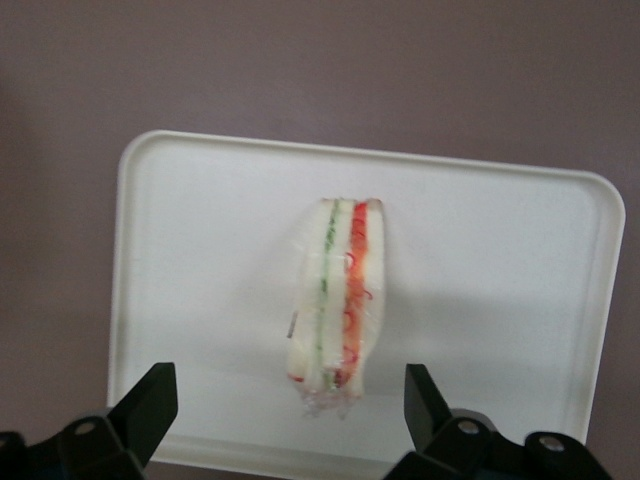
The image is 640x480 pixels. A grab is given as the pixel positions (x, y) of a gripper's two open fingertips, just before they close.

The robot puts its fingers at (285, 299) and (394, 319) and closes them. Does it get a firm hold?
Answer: Yes

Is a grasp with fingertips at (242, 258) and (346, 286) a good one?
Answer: No

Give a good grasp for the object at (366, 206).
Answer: [[285, 306], [391, 324]]

